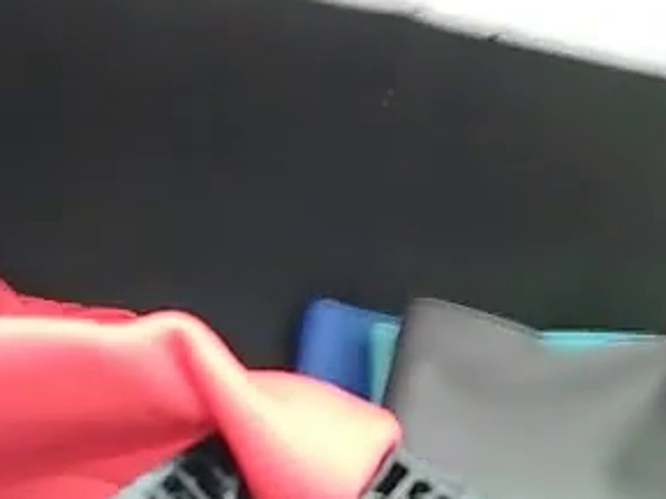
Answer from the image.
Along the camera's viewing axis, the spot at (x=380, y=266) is 42.1 cm out.
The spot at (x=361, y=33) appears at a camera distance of 47.8 cm.
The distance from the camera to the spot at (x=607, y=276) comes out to 44.1 cm.
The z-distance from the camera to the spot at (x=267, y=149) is 43.8 cm.
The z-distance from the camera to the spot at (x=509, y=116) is 47.2 cm.
